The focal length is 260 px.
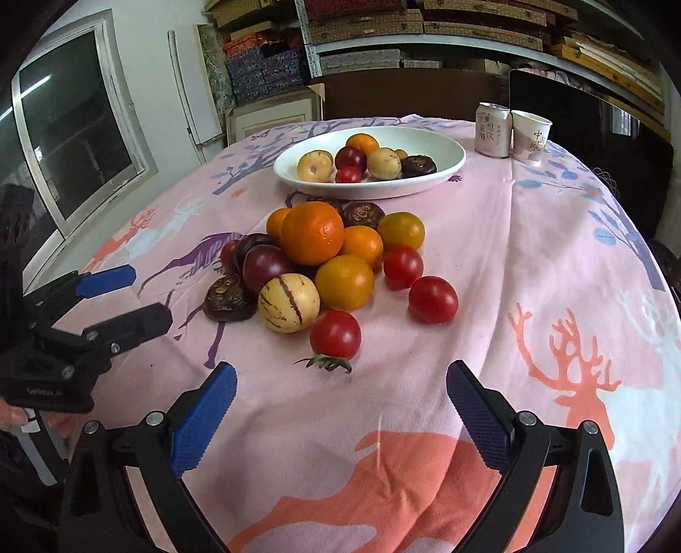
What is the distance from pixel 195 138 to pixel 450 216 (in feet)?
5.06

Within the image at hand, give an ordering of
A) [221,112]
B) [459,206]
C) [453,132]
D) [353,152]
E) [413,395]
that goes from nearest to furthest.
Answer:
[413,395] → [459,206] → [353,152] → [453,132] → [221,112]

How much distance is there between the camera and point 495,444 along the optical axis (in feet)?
0.21

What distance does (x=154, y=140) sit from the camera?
0.94 meters

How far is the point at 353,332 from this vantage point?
0.14 metres

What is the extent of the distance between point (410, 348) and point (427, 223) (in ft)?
0.44

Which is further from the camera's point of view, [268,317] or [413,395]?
[268,317]

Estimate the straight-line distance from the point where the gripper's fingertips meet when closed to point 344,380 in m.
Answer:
0.02

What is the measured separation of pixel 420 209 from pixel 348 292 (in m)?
0.14

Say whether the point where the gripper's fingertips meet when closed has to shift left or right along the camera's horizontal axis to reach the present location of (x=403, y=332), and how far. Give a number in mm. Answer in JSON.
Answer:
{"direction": "right", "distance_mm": 37}

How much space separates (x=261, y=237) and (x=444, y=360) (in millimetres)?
163

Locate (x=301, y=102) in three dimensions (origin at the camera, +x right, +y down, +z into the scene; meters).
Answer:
(-0.199, -0.924, 1.042)

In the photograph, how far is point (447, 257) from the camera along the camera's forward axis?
0.20 m

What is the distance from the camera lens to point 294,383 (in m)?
0.15

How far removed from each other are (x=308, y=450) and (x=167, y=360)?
13.6 centimetres

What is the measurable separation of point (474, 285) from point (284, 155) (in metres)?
0.31

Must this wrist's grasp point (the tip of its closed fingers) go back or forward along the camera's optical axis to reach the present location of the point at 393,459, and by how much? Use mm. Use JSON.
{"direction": "back", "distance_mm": 22}

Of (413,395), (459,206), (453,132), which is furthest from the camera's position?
(453,132)

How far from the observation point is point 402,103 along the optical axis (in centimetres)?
93.0

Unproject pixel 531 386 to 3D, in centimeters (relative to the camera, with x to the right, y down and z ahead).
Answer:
(11.0, 5.6, 11.6)

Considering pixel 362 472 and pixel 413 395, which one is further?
pixel 413 395

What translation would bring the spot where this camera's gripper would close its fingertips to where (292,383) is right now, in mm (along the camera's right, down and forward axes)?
(-31, 19, 18)

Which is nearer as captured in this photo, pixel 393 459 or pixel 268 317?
pixel 393 459

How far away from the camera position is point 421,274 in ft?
0.57

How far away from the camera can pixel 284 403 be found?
0.14m

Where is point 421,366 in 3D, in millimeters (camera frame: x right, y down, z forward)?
(45, 43, 141)

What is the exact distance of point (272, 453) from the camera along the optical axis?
0.12 m
